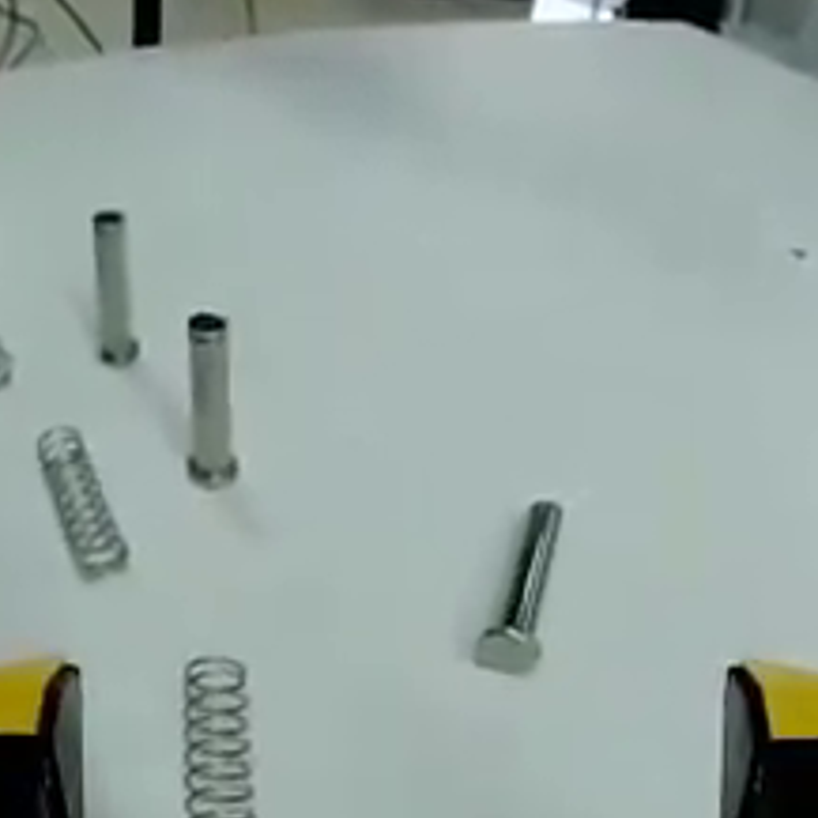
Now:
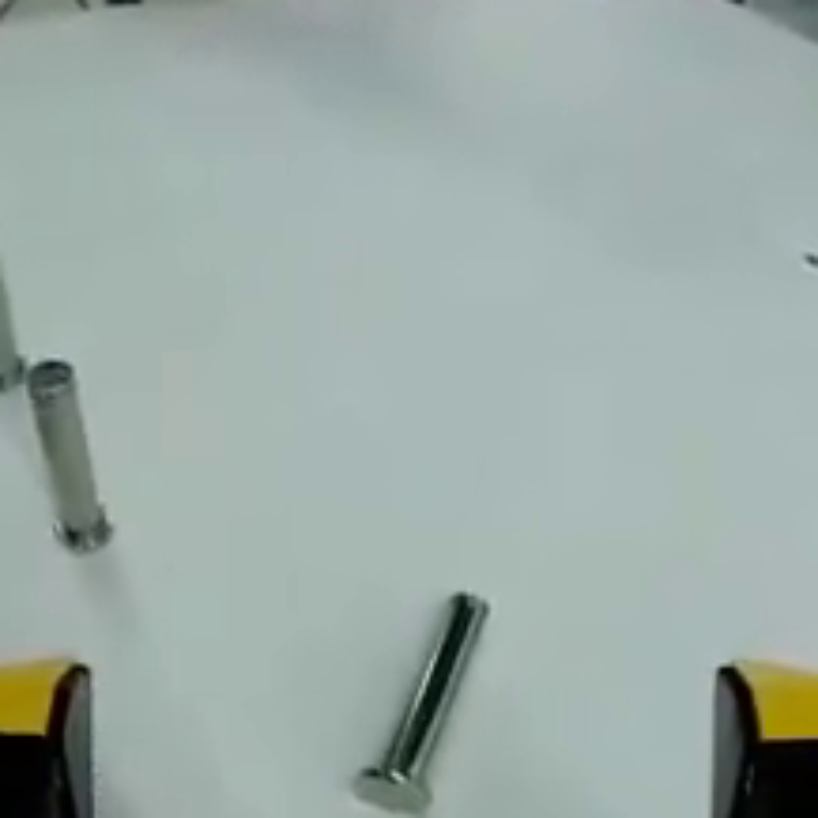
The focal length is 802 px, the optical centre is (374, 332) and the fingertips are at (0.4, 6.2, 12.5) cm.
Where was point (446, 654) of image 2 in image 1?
[535, 544]
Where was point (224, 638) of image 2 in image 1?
[344, 548]
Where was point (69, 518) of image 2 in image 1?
[204, 459]
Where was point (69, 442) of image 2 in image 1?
[216, 387]
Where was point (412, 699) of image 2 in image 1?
[511, 578]
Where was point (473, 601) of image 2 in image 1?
[549, 506]
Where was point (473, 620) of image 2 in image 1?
[551, 519]
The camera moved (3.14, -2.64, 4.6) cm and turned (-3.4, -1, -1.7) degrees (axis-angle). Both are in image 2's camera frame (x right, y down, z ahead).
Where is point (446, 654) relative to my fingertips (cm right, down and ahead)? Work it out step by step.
Same point in image 1: (535, 544)
Lens distortion: large, but it mostly cancels out here
With the camera's turn undone = (535, 544) rotated by (3.4, 1, 1.7) degrees = (542, 499)
Disparity in y = 499 - 654 = -155 px
Pixels from centre = 499 - 332 = 167 px
Depth = (focal length * move down - pixels from centre * move ahead) / disparity = (802 * (-2.64) - 167 * 4.6) / (-155) = (-2117.28 - 768.2) / (-155) = -2885.48 / (-155) = 18.6 cm
Right of the camera ≈ 1.8 cm
Down from the camera ≈ 7.9 cm
From the fingertips = (right, down, depth) - fingertips = (1.8, 7.9, 18.6) - (0.4, 6.2, 12.5) = (1.4, 1.7, 6.1) cm
Between the fingers? no
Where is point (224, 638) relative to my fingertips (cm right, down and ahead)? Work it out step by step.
Same point in image 1: (344, 548)
Lens distortion: too large to triangulate
Estimated depth ≈ 18.7 cm
Right of the camera ≈ -3.7 cm
Down from the camera ≈ 7.6 cm
From the fingertips = (right, down, depth) - fingertips = (-3.7, 7.6, 18.7) - (0.4, 6.2, 12.5) = (-4.1, 1.4, 6.2) cm
Between the fingers? no
